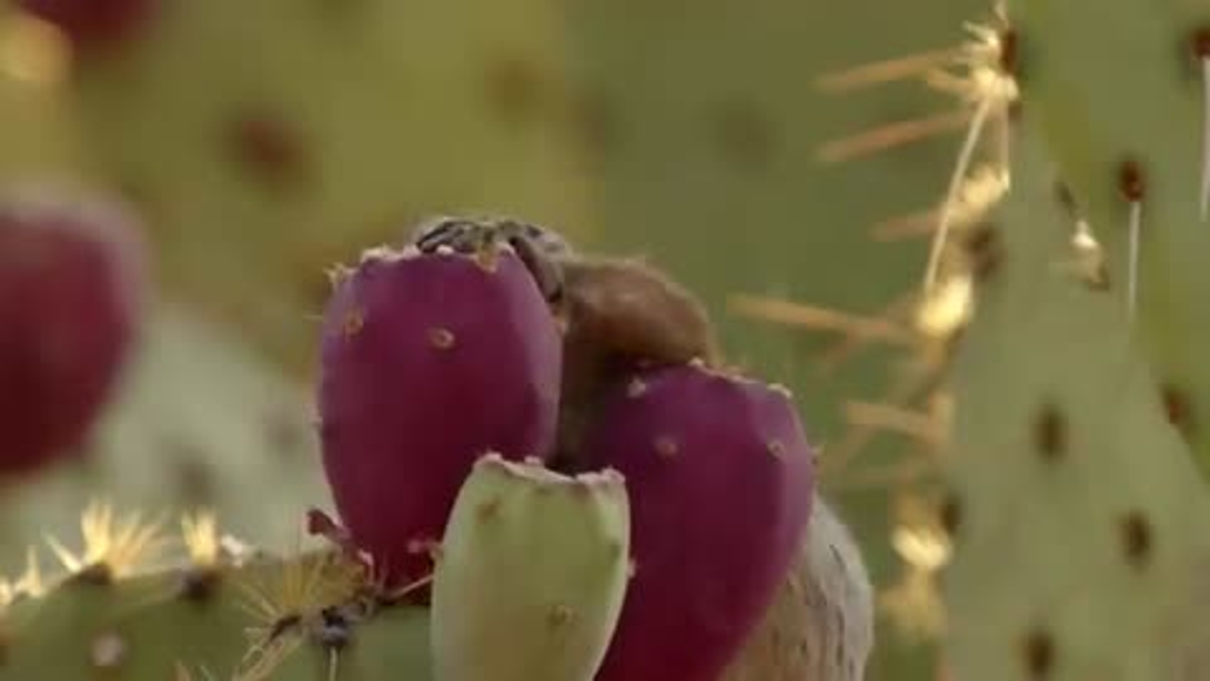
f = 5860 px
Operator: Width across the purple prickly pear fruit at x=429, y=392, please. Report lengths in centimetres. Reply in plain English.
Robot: About 4.5 centimetres, judging by the image.
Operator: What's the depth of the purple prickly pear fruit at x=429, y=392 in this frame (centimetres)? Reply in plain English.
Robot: Close to 107.0 centimetres.
